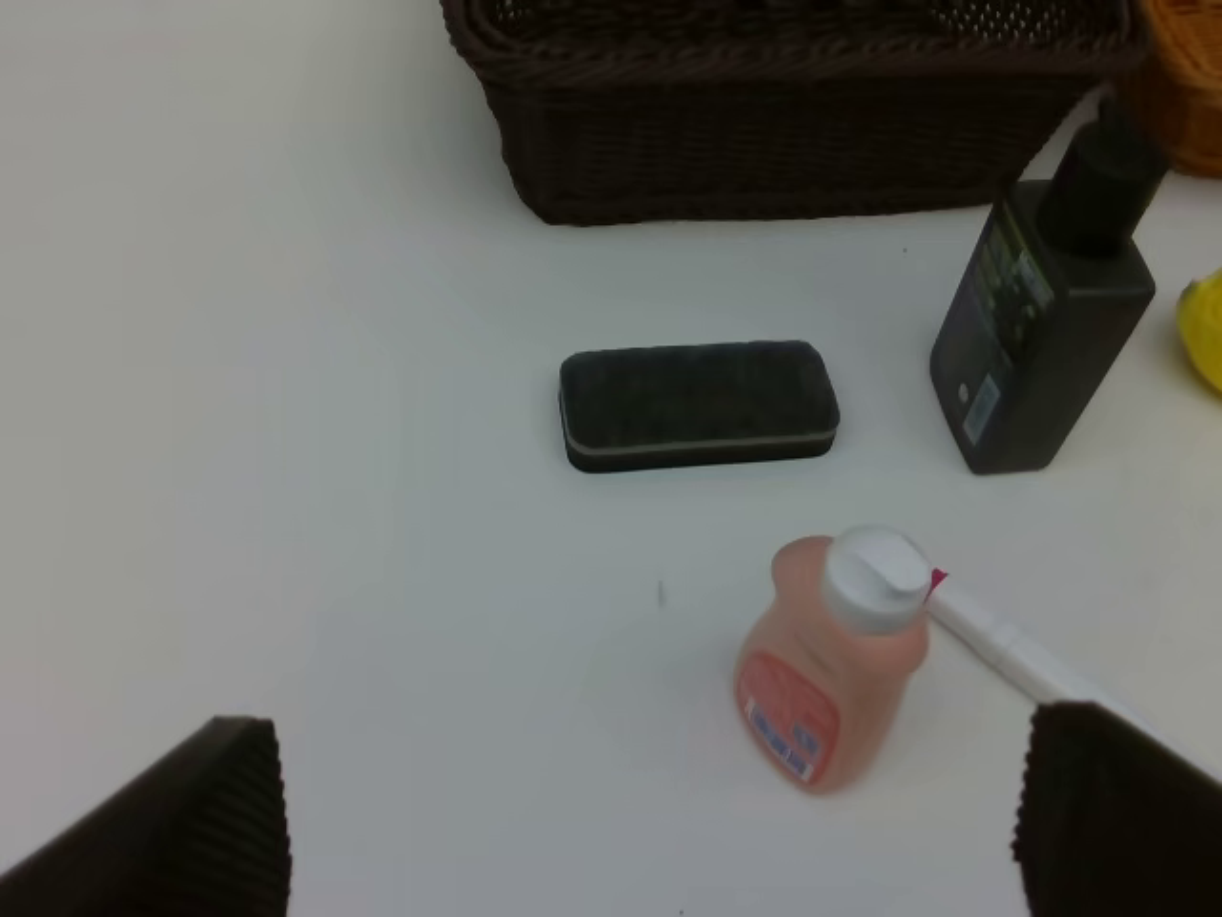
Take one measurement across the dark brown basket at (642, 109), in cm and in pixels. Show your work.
Physical span ≈ 22.4 cm
Edges: (493, 112), (1066, 112)
Span in pixels = 1066 - 493 = 573 px
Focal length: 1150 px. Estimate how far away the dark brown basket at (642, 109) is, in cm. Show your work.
Depth = focal length * physical span / span in pixels = 1150 * 22.4 / 573 = 45.0 cm
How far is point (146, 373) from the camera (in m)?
0.44
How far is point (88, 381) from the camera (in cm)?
43.3
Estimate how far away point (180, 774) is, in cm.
10.3
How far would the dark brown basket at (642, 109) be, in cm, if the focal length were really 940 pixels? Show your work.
Depth = focal length * physical span / span in pixels = 940 * 22.4 / 573 = 36.7 cm
